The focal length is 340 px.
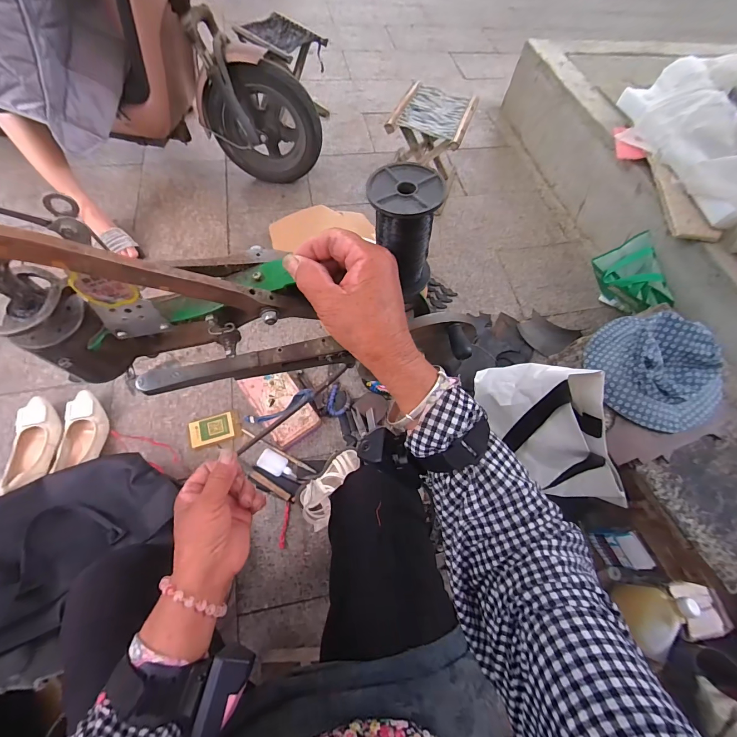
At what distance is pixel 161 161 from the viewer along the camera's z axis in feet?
3.928

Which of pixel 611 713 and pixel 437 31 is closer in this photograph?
pixel 611 713

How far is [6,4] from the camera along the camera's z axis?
0.660m

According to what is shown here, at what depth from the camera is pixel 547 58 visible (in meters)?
1.176

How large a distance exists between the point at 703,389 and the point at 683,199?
529 mm

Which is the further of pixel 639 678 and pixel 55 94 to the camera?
pixel 55 94

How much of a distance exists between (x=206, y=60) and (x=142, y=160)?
0.482 meters

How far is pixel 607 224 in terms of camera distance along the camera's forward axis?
3.324ft

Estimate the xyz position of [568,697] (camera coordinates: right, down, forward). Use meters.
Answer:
(0.111, 0.182, 0.187)

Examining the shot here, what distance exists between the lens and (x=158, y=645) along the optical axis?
27.0 cm

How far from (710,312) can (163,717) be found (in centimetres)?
109.1

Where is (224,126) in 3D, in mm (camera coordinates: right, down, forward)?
(-428, -720, 1034)

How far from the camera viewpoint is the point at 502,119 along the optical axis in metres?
1.338

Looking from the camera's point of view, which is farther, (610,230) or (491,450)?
(610,230)

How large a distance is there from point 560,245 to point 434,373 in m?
1.046

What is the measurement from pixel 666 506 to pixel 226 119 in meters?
1.384

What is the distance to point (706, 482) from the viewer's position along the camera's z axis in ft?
1.726

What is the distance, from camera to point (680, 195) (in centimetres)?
80.1

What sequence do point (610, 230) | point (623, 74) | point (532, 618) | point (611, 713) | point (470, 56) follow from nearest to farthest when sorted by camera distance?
point (611, 713) → point (532, 618) → point (610, 230) → point (623, 74) → point (470, 56)

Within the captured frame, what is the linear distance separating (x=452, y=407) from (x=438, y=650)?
0.281 metres

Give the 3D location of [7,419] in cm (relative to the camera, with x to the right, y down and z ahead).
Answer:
(-83.9, 12.1, 81.2)

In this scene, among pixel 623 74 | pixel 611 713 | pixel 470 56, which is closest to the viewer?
pixel 611 713

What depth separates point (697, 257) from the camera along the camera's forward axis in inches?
30.29
